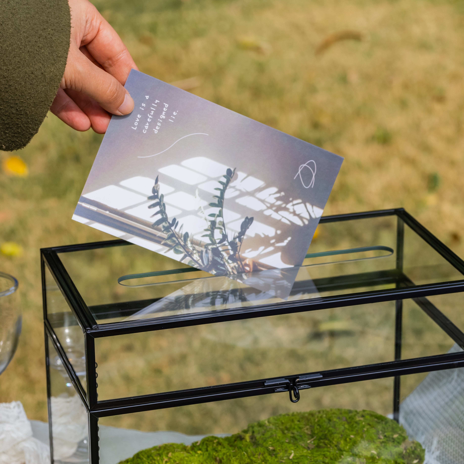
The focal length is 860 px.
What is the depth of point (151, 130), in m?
0.580
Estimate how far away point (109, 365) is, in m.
0.564
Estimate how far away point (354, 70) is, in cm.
139.6
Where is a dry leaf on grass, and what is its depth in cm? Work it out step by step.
Position in the image: (338, 39)
Opposite edges: (316, 47), (361, 32)
Size in the image = √((361 - 316)² + (47 - 32)²) = 47 px
True size ≈ 8.0 cm
Depth = focal length × true size / size in the image = 860 × 8.0 / 47 = 146.4 cm
